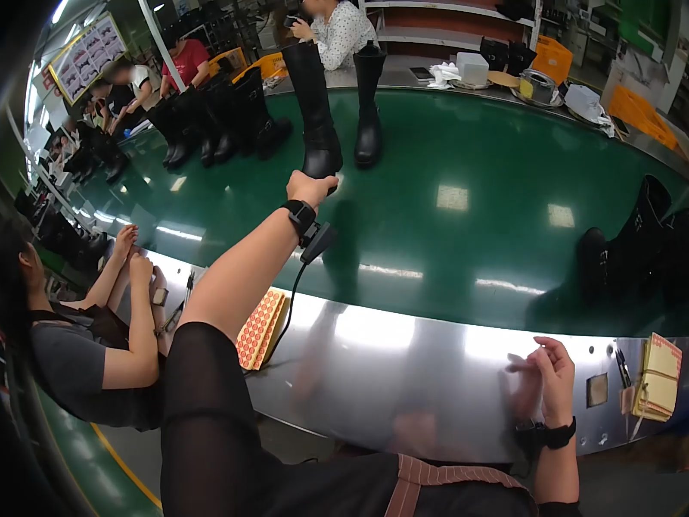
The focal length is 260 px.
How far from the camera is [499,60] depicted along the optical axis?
0.733 m

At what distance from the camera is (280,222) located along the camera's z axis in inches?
13.78

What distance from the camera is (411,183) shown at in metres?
1.699

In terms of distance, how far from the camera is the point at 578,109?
60.0cm

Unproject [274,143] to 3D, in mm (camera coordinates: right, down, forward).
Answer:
(-240, -374, 792)

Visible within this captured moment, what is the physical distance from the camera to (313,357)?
553 millimetres

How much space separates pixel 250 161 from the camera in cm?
82.2

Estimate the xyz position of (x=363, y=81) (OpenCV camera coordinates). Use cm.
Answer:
(3.4, -43.2, 53.9)

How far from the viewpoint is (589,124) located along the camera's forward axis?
60.6 centimetres

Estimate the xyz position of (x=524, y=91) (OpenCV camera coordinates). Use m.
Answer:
(0.669, -0.655, 0.685)

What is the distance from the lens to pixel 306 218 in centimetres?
38.2

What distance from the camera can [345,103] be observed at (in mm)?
1237
